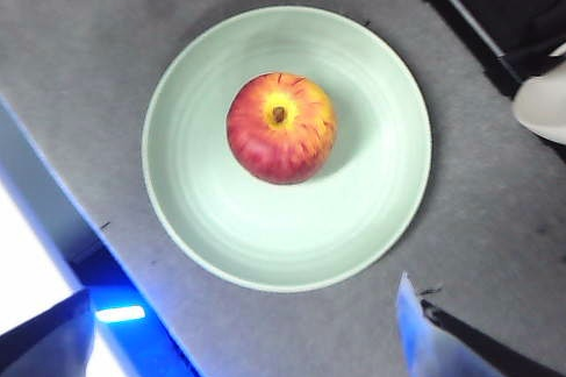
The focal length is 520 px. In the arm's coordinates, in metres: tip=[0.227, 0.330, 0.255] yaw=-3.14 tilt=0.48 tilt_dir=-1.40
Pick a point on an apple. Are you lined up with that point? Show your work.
Apple: at (280, 122)
Spot straight below the gripper: (274, 274)
Gap right in the image ~ 0.004 m
Gap up in the image ~ 0.093 m
Image right, in the arm's axes = (cos(yaw), sin(yaw)) = (cos(-3.14), sin(-3.14)) = (-1.000, -0.002)
Image up, in the arm's axes = (-sin(yaw), cos(yaw)) = (0.002, -1.000)
Move = gap right * image right + gap up * image up = 0.004 * (-1.000, -0.002) + 0.093 * (0.002, -1.000) = (-0.004, -0.093) m
Target = tip + move = (0.227, 0.330) + (-0.004, -0.093) = (0.223, 0.237) m
Length of the move = sqrt((-0.004)**2 + (-0.093)**2) = 0.093 m
Lined up (within 0.02 m)? 0.093 >= 0.02, so no
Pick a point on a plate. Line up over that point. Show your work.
Plate: at (265, 236)
Spot straight below the gripper: (274, 274)
Gap right in the image ~ -0.008 m
Gap up in the image ~ 0.027 m
Image right, in the arm's axes = (cos(yaw), sin(yaw)) = (cos(-3.14), sin(-3.14)) = (-1.000, -0.002)
Image up, in the arm's axes = (-sin(yaw), cos(yaw)) = (0.002, -1.000)
Move = gap right * image right + gap up * image up = -0.008 * (-1.000, -0.002) + 0.027 * (0.002, -1.000) = (0.008, -0.027) m
Target = tip + move = (0.227, 0.330) + (0.008, -0.027) = (0.235, 0.303) m
Length of the move = sqrt(0.008**2 + (-0.027)**2) = 0.028 m
Lined up before moving (within 0.02 m)? 0.028 >= 0.02, so no
